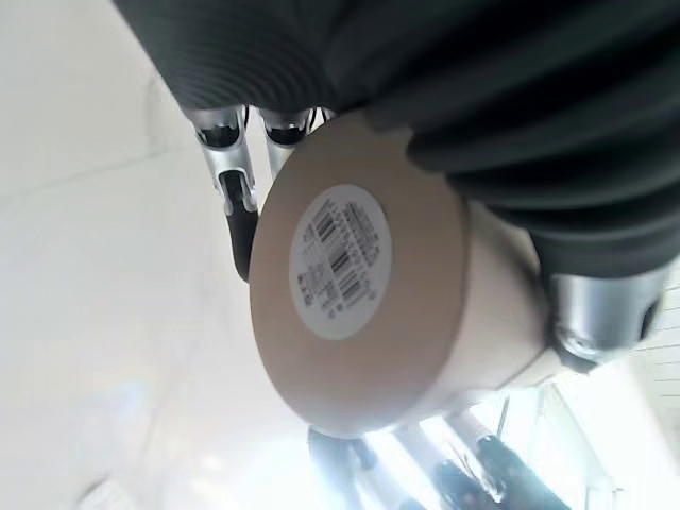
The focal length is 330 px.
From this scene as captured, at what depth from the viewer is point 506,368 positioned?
0.083m

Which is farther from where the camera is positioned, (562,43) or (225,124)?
(225,124)

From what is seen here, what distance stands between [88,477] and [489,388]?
0.771 metres

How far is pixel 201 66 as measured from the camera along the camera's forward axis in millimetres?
76

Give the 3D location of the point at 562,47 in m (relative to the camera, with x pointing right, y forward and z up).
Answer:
(0.030, 0.044, 0.031)

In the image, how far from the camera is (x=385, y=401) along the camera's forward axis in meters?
0.076

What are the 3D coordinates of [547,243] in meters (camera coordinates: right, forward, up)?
(0.043, 0.069, 0.006)

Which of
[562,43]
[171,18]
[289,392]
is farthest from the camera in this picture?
[289,392]

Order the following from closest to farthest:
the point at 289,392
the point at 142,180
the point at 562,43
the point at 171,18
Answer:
the point at 562,43, the point at 171,18, the point at 289,392, the point at 142,180

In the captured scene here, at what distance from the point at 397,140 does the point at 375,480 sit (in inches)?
4.57

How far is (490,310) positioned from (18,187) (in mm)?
902

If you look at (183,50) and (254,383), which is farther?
(254,383)

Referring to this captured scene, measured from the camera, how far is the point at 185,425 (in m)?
0.696

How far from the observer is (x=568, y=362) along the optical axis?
0.308 ft

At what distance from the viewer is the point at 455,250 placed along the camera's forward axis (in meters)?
0.068

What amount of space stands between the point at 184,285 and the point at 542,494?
0.809 metres

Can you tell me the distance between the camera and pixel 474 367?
7.4 cm

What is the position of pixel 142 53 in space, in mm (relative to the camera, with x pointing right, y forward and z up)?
(-551, 897, 602)

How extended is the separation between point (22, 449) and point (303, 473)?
21.91 inches

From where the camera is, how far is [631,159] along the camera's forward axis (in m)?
0.047

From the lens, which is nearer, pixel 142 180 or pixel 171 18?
pixel 171 18

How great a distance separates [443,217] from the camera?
2.76 inches

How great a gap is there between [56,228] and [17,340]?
226mm
